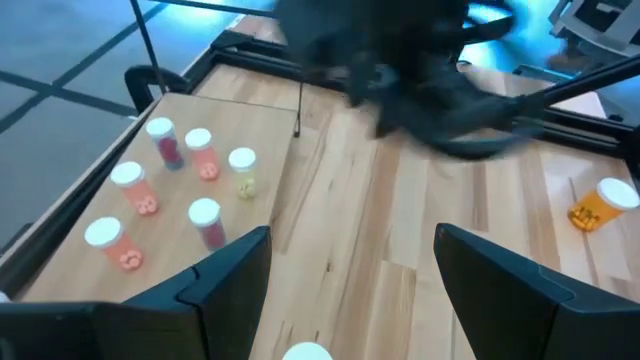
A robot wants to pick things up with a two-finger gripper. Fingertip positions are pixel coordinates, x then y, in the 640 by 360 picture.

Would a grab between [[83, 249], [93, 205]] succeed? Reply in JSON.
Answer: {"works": false, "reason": "slips"}

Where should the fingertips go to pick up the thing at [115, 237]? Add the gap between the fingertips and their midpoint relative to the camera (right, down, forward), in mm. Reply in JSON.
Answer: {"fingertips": [[92, 266], [141, 229]], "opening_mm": 48, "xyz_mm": [-186, 58, 291]}

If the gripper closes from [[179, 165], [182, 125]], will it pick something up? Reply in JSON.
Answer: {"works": false, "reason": "blocked"}

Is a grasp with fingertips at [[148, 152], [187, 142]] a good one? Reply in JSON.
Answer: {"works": true}

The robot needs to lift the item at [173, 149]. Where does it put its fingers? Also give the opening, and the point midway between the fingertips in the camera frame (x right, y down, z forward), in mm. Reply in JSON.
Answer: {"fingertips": [[144, 156], [189, 137]], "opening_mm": 53, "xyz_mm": [-177, -42, 367]}

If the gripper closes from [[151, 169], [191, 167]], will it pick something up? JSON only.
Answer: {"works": false, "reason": "misses"}

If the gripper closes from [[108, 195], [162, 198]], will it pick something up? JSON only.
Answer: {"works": true}

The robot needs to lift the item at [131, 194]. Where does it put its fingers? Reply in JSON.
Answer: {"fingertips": [[113, 203], [161, 179]]}

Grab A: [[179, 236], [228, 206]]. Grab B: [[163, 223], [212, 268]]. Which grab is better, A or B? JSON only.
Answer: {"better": "A", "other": "slips"}

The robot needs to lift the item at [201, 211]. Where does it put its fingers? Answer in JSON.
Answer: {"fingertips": [[184, 237], [234, 217]]}

